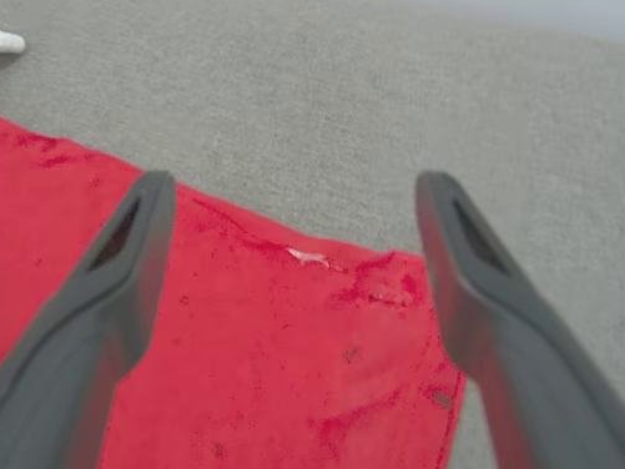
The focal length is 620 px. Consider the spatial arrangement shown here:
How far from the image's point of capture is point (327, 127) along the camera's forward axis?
1.070 feet

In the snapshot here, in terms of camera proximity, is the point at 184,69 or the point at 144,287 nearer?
the point at 144,287

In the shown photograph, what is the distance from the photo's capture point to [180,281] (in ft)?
0.87

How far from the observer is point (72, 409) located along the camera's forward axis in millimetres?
68

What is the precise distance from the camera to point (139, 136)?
0.32 m

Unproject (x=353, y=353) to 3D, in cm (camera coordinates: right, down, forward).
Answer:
(1.6, 4.7, 25.4)

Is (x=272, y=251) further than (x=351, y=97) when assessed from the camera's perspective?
No

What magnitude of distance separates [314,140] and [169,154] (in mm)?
77

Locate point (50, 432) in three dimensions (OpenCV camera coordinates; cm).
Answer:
(-2.8, 2.1, 6.5)

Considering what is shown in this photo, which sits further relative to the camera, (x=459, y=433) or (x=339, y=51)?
(x=339, y=51)

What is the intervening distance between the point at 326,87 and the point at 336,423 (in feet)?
0.62

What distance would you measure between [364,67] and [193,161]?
0.12 meters

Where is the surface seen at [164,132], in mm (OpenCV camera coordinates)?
(-80, -55, 318)

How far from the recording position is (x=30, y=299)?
260mm

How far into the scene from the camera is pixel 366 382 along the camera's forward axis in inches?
9.76

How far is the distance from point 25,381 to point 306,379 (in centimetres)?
18.6

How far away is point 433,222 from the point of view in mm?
99

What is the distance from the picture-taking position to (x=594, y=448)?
6.6 centimetres

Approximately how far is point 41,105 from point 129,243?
0.28m

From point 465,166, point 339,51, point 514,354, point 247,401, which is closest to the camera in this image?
point 514,354

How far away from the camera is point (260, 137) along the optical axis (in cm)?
31.9

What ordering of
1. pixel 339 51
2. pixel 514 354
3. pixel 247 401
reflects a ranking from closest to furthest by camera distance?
pixel 514 354 < pixel 247 401 < pixel 339 51
